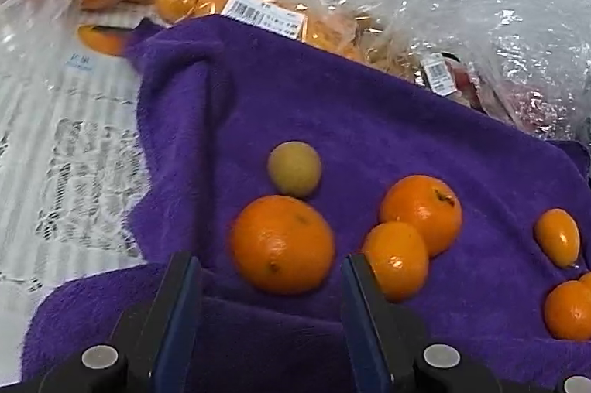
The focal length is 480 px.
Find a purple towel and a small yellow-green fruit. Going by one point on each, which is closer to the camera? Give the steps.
Purple towel: pixel (354, 105), depth ≈ 32.0 cm
Small yellow-green fruit: pixel (294, 170), depth ≈ 22.6 cm
Compare the depths: 22.6 < 32.0
Closer to the camera: small yellow-green fruit
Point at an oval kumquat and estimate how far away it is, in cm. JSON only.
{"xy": [558, 238], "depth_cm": 27.7}
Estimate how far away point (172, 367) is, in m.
0.080
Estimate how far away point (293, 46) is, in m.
0.301
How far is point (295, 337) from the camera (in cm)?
13.8
